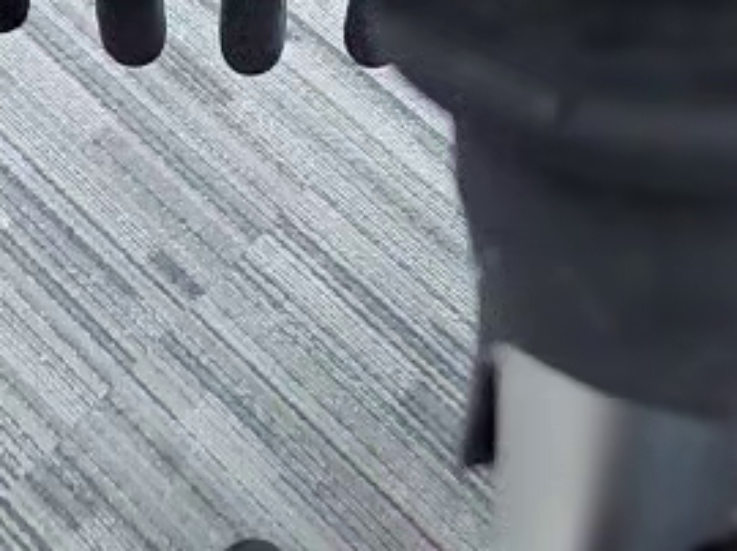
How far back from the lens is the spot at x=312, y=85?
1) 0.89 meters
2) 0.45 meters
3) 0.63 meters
3
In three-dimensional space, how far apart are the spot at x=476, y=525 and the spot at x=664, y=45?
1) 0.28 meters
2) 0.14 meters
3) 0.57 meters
3
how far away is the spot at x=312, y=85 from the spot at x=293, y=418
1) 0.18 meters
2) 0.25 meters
2
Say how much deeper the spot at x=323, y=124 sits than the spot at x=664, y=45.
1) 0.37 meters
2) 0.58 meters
2
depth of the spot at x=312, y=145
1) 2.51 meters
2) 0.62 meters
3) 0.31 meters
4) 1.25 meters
2
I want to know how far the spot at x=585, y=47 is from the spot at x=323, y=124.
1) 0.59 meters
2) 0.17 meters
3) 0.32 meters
1
